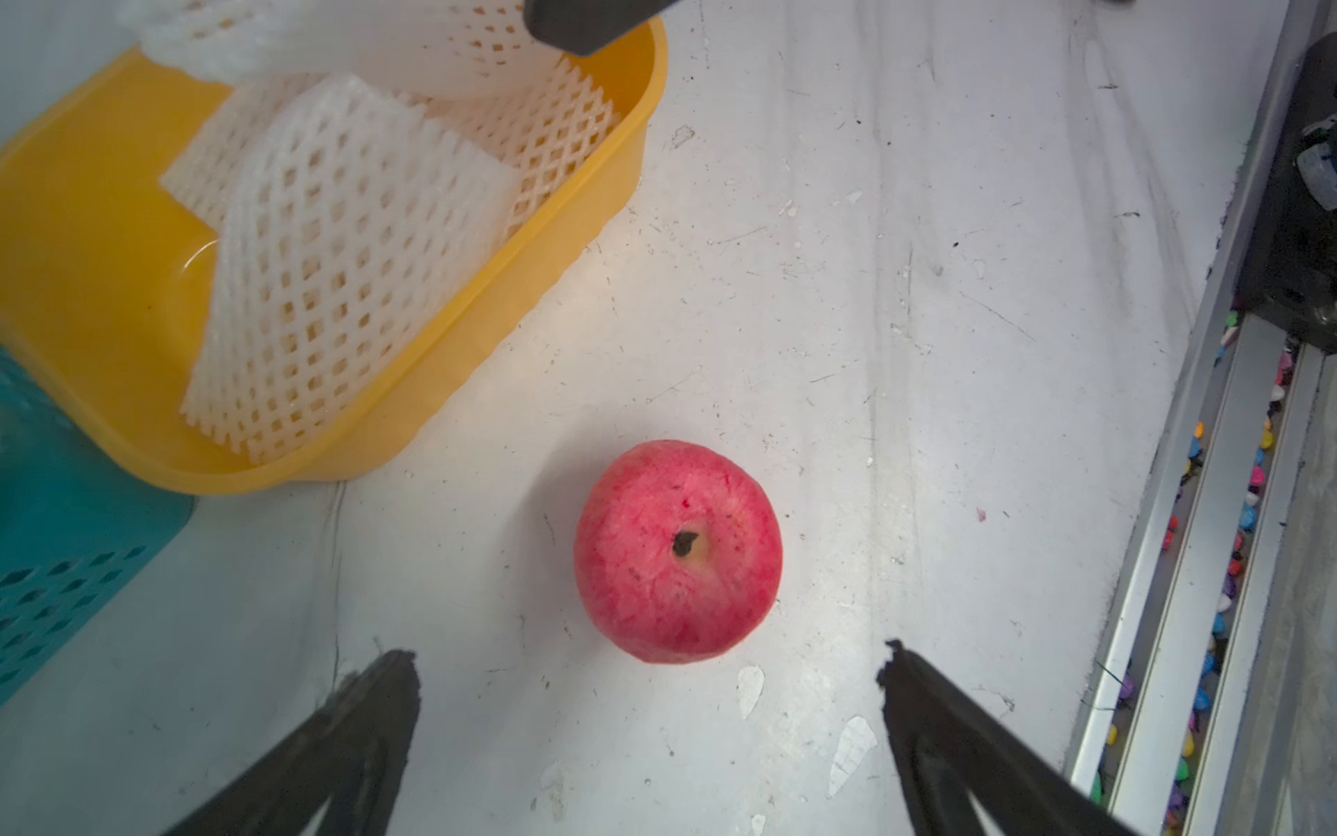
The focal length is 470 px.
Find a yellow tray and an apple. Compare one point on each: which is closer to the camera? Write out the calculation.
Yellow tray: pixel (104, 251), depth ≈ 19.1 cm
Apple: pixel (679, 555), depth ≈ 14.4 cm
Comparison: 14.4 < 19.1
Answer: apple
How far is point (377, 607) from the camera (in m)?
0.20
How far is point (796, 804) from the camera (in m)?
0.19
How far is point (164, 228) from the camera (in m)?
0.21
